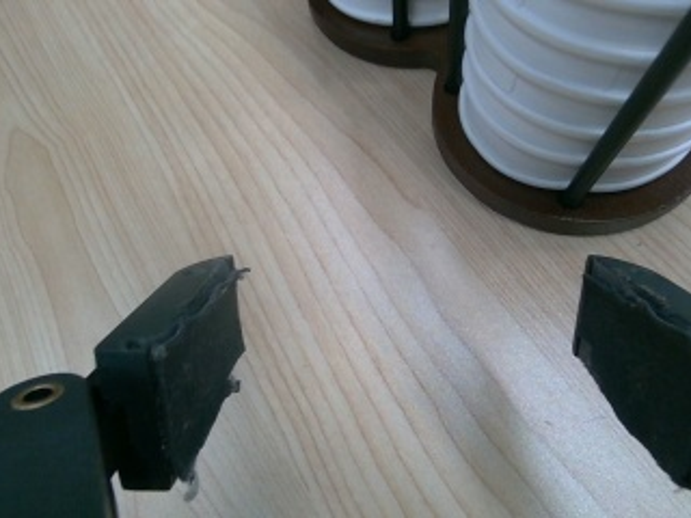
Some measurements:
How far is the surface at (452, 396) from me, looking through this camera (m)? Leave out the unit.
0.150
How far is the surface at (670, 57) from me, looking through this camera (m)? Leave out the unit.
0.092
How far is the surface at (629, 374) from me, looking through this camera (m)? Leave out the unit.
0.078
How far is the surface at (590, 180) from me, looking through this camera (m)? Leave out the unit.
0.140
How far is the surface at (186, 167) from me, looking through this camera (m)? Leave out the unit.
0.204
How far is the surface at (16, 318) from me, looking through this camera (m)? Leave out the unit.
0.186
